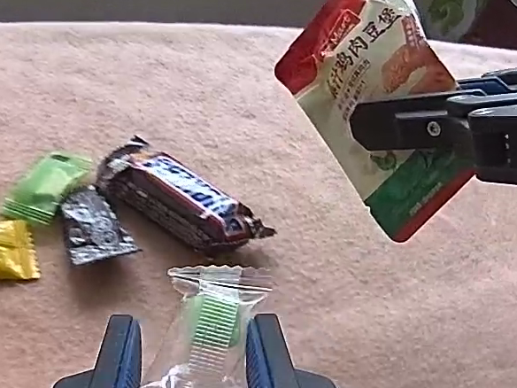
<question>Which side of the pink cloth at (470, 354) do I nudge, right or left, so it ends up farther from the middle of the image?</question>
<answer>Left</answer>
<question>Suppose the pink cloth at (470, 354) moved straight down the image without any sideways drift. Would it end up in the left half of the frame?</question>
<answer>No</answer>
